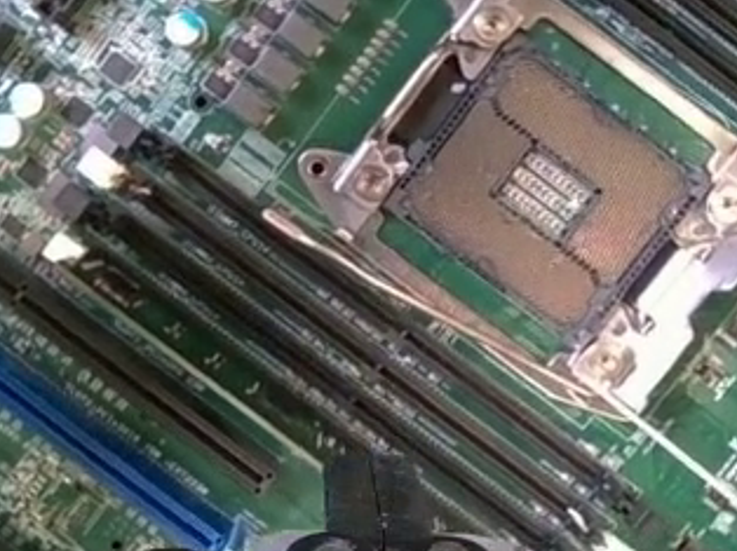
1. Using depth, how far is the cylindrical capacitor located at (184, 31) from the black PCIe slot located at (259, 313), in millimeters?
69
